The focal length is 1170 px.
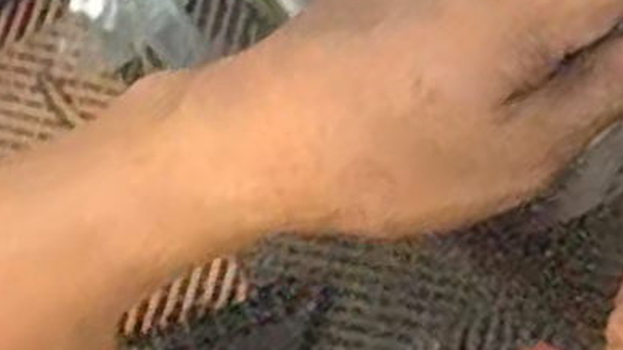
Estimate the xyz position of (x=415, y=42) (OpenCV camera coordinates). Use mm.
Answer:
(27, -35, 308)

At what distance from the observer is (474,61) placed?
0.302 metres

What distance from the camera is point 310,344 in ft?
2.966

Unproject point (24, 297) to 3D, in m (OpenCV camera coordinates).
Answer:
(-0.076, 0.032, 0.311)

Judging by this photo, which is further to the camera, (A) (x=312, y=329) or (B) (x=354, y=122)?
(A) (x=312, y=329)

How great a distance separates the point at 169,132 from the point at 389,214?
6.4cm

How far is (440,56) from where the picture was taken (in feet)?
0.998

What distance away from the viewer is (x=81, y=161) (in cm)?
32.4

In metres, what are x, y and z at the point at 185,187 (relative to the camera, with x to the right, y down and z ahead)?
(-0.034, 0.003, 0.312)

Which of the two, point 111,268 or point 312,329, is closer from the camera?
point 111,268

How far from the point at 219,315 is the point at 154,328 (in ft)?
0.166

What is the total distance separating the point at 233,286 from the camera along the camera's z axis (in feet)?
2.991

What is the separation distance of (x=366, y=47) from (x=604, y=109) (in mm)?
67

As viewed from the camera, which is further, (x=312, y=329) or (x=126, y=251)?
(x=312, y=329)

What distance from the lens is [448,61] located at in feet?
0.997

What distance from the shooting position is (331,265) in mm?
923

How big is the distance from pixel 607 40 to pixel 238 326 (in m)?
0.621

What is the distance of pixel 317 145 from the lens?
0.310 m

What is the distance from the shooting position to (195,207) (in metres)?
0.313

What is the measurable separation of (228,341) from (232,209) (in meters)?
0.598

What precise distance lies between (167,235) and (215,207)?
15 mm
